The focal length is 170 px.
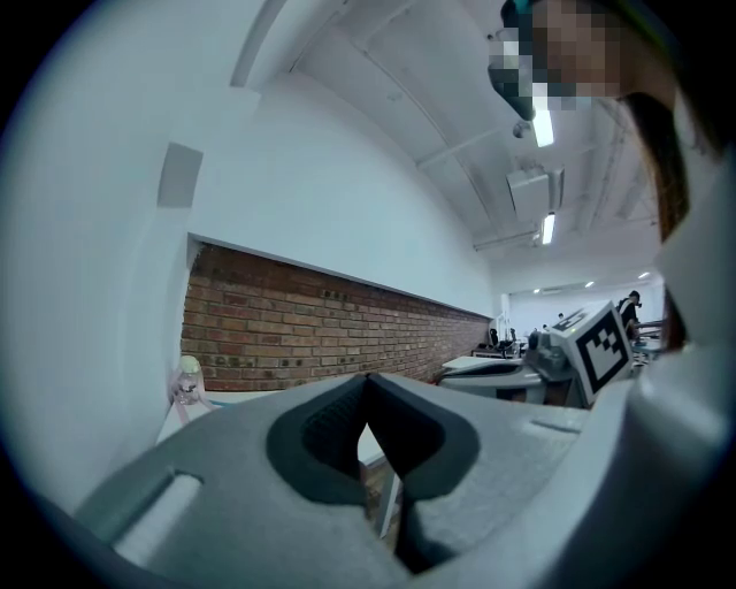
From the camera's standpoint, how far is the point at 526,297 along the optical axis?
427.2 cm

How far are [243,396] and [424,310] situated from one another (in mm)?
1744

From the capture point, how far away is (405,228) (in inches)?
59.26

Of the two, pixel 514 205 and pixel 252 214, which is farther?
pixel 514 205

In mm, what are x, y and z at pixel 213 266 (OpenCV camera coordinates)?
(-725, -123, 659)

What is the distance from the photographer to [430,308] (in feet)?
6.414

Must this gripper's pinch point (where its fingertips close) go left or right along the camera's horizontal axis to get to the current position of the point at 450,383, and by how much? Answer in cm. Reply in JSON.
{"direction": "right", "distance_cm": 7.3}

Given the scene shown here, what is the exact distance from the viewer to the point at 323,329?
1.030 metres

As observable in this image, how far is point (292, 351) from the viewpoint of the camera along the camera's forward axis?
88.6 cm

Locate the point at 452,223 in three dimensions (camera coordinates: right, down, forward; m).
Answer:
(1.365, -1.099, 2.511)

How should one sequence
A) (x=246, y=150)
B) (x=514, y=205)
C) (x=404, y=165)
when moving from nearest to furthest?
(x=246, y=150) → (x=404, y=165) → (x=514, y=205)

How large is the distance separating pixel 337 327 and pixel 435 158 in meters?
2.302

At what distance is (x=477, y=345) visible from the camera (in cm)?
339.1

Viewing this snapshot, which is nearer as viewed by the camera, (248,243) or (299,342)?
(248,243)

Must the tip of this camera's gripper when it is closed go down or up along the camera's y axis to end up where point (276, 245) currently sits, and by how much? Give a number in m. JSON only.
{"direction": "up", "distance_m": 0.272}

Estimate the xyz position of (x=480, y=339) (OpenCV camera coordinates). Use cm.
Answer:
(261.5, 110.5, 353.7)

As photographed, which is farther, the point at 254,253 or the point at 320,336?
the point at 320,336

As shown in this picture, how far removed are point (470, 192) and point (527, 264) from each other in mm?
3419

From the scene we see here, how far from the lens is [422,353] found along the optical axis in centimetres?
175.6

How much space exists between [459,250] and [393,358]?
2.120 m

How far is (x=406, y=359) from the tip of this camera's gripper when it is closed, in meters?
1.604

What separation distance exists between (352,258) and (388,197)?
745 mm

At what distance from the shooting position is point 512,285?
168.08 inches

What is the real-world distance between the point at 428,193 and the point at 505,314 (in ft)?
16.442

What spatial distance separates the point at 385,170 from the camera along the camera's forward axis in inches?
55.72

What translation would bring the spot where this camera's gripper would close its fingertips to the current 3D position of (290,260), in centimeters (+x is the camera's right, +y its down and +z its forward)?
(-38.7, -21.1, 70.2)

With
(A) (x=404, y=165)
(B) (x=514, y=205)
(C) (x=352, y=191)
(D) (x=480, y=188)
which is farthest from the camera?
(D) (x=480, y=188)
